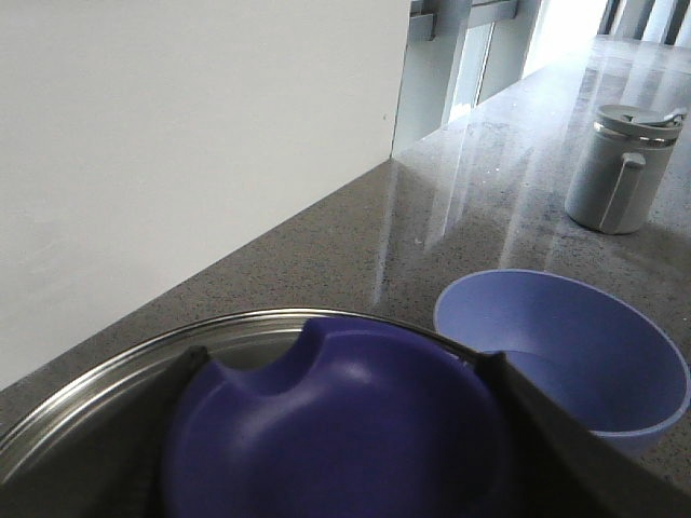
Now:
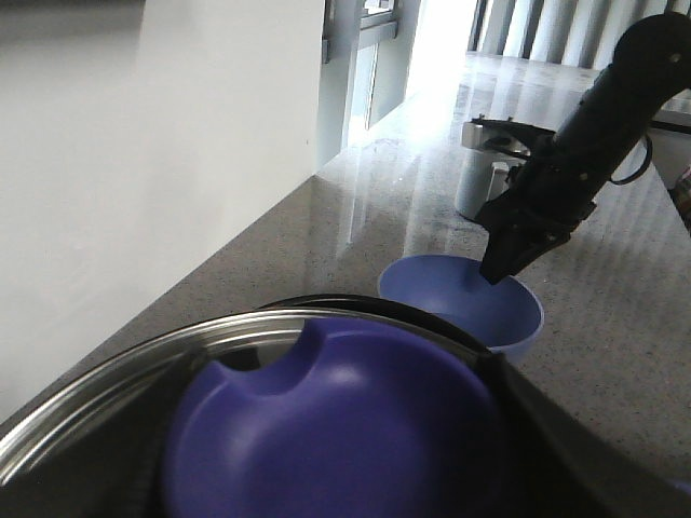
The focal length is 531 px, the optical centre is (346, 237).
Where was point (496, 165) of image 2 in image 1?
[628, 157]
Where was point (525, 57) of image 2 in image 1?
[668, 43]
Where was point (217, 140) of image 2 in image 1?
[255, 101]
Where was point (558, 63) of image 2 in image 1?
out of view
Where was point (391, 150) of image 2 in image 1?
[490, 135]
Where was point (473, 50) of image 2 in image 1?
[605, 33]
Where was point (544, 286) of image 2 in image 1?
[684, 328]
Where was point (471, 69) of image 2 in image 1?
[601, 53]
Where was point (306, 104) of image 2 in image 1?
[384, 70]
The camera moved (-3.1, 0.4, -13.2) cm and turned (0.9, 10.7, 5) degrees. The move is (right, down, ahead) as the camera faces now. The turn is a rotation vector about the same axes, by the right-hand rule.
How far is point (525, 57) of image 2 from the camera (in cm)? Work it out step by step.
In image 1: (668, 43)
Lens distortion: small
Corrected for the turn = (668, 43) rotated by (-0.9, -10.7, -5) degrees = (528, 48)
Parallax in y = 48 − 57 = -9 px, too small to triangulate
Depth ≈ 225.2 cm
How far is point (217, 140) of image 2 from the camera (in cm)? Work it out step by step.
In image 1: (255, 101)
Lens distortion: small
Corrected for the turn = (255, 101) rotated by (-0.9, -10.7, -5) degrees = (137, 116)
Parallax in x = 137 − 217 = -80 px
Pixels from centre = 137 − 346 = -209 px
Depth = (focal length × move right − pixels from centre × move ahead) / parallax = (531 × (-3.1) − (-209) × (-13.2)) / (-80) = (-1646.1 − 2758.8) / (-80) = -4404.9 / (-80) = 55.1 cm
